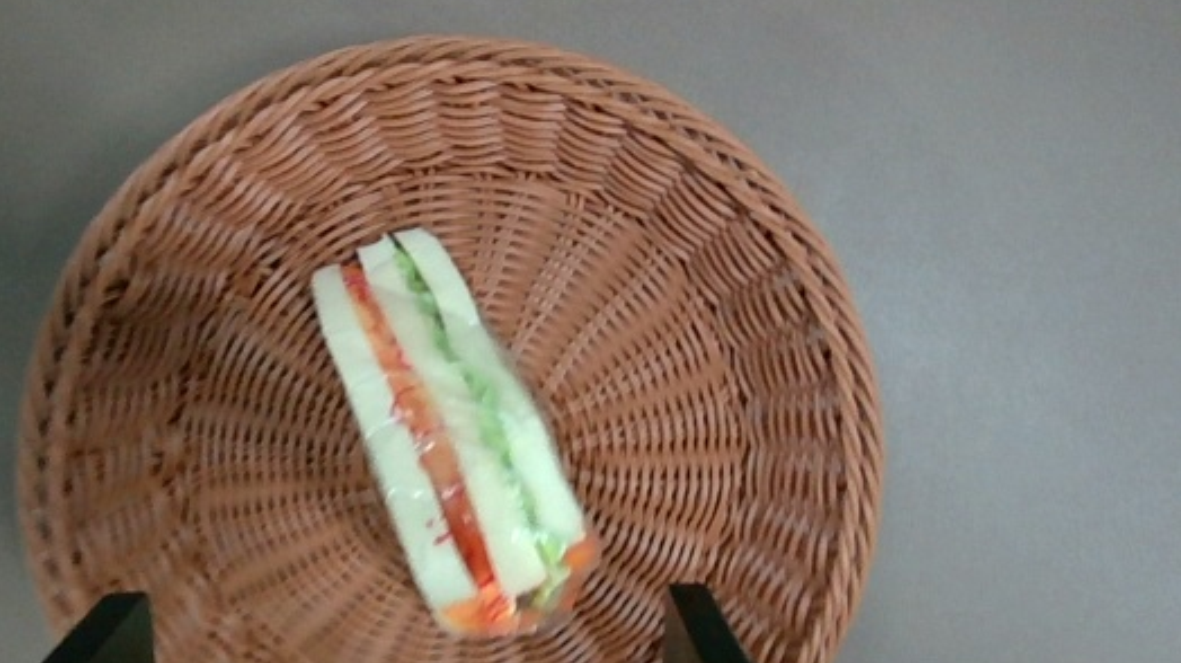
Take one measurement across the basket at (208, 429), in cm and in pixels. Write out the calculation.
Physical size ≈ 29.0 cm
Opposite edges: (21, 435), (882, 435)
Size in pixels = 882 - 21 = 861 px
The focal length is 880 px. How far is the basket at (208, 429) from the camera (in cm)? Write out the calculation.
Depth = focal length * physical size / size in pixels = 880 * 29.0 / 861 = 29.6 cm
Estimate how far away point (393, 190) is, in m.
0.327
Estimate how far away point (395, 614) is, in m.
0.335
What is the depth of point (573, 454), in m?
0.334
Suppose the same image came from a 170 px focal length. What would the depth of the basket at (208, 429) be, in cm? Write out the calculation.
Depth = focal length * physical size / size in pixels = 170 * 29.0 / 861 = 5.7 cm
